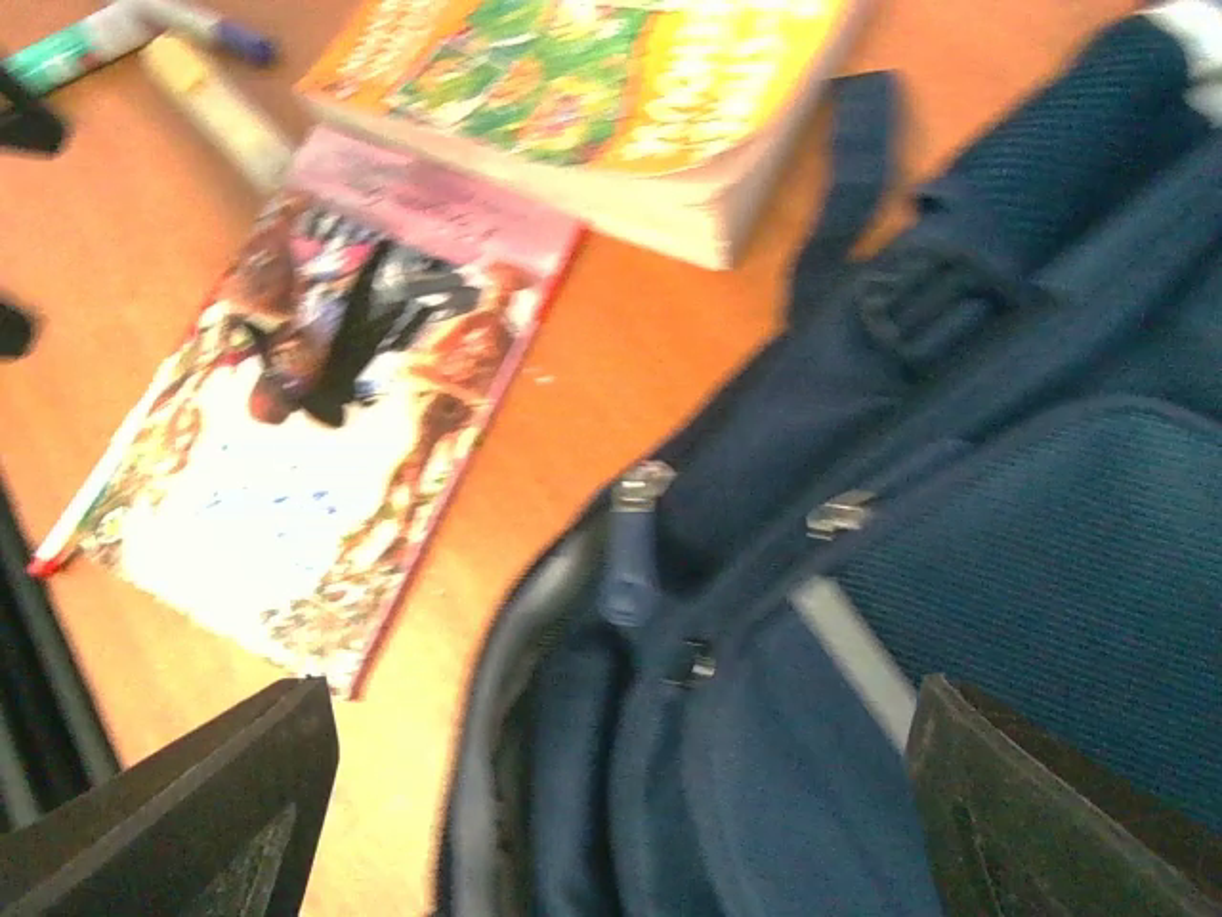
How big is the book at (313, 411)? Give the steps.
True size: about 20.0 cm
Opposite edges: (205, 626), (438, 165)
Size in pixels = sqrt((438 - 205)^2 + (626 - 165)^2) = 517 px
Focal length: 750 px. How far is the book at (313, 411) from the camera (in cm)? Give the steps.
Depth = focal length * true size / size in pixels = 750 * 20.0 / 517 = 29.0 cm
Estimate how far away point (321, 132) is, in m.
0.32
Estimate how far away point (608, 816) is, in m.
0.19
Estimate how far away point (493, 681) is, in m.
0.20
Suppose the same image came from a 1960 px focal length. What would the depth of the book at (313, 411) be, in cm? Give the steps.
Depth = focal length * true size / size in pixels = 1960 * 20.0 / 517 = 75.8 cm
